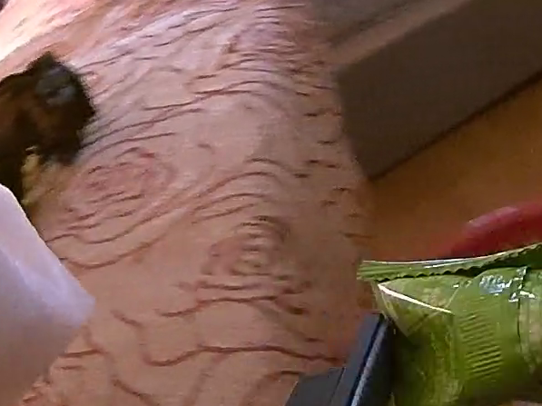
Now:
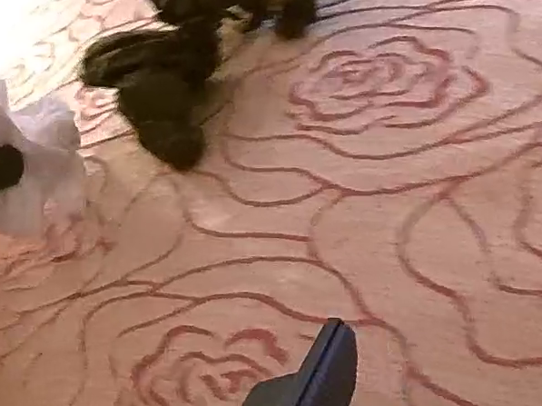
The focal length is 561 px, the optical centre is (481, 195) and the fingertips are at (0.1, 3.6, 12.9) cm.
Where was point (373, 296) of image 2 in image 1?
[96, 334]
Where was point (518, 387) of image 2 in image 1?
[167, 379]
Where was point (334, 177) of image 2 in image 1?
[82, 259]
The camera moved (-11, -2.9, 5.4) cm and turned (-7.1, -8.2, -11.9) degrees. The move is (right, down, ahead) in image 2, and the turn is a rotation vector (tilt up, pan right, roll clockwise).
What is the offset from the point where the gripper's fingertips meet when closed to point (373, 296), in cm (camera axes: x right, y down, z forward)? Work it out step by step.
Match in image 1: (96, 334)
Lens distortion: too large to triangulate
Estimated depth ≈ 16.5 cm
Right of the camera ≈ -3.3 cm
Down from the camera ≈ 3.1 cm
From the fingertips = (right, down, depth) − fingertips = (-3.3, 3.1, 16.5) − (0.1, 3.6, 12.9) = (-3.4, -0.5, 3.6) cm
Would closing now pinch that exact spot? no
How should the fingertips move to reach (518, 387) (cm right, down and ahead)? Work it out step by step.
Match in image 1: (167, 379)
Lens distortion: too large to triangulate
Estimated depth ≈ 14.4 cm
Right of the camera ≈ 1.0 cm
Down from the camera ≈ 5.2 cm
From the fingertips = (right, down, depth) − fingertips = (1.0, 5.2, 14.4) − (0.1, 3.6, 12.9) = (0.9, 1.6, 1.5) cm
Would closing now pinch that exact spot? no
